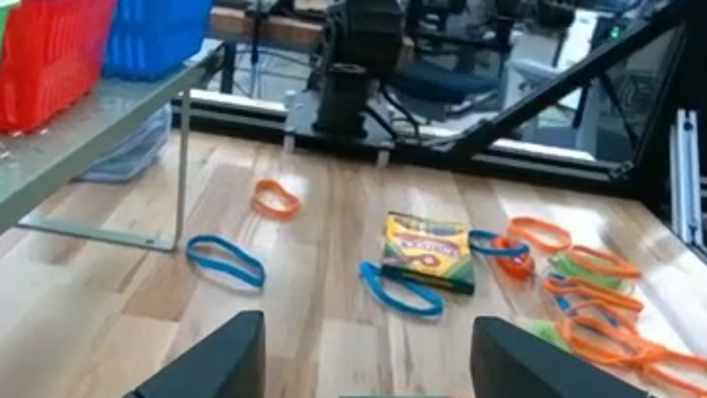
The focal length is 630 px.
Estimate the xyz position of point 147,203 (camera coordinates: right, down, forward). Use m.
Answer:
(-0.179, 0.005, 0.538)

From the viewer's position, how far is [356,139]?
74.5 centimetres

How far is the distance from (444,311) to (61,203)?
32.1 cm

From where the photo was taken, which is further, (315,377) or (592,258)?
(592,258)

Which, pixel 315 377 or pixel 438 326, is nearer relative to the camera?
pixel 315 377

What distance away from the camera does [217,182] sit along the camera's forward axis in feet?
1.988

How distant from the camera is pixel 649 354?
1.471ft

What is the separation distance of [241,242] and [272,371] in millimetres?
158

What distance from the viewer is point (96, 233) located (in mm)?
473

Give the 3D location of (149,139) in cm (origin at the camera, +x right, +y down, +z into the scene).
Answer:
(-19.8, -5.7, 60.6)

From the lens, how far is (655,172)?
2.523ft

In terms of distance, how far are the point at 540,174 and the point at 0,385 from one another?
2.046 ft

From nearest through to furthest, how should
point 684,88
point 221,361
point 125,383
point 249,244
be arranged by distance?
point 221,361 → point 125,383 → point 249,244 → point 684,88

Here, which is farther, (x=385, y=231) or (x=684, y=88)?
(x=684, y=88)

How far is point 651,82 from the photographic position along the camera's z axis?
0.785 meters

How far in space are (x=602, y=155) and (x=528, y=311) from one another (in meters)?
0.435

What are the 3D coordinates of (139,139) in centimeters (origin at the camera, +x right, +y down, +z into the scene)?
(-20.3, -5.6, 59.3)

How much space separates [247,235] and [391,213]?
0.135m

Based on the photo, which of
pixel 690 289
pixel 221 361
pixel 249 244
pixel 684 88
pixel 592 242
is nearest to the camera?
pixel 221 361

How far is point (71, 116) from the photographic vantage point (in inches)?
12.04

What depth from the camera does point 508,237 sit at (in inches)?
23.46

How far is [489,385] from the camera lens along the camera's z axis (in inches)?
3.81

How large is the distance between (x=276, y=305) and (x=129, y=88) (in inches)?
6.77
